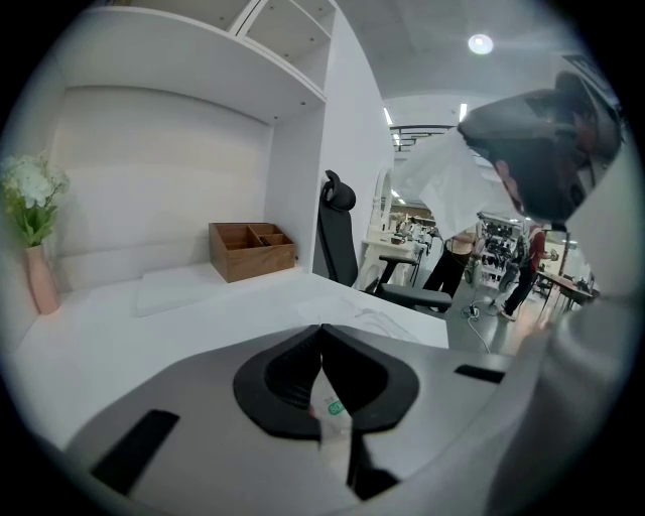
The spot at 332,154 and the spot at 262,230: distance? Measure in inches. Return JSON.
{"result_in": 24.8}
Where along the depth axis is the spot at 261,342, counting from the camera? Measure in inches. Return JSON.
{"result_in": 7.2}
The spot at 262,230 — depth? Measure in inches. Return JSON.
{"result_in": 17.4}
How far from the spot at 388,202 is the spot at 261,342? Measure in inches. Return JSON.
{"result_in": 79.6}
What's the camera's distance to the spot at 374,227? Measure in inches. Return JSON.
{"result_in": 58.1}
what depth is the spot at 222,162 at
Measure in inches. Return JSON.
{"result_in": 14.4}
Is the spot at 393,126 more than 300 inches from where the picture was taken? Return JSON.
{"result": false}
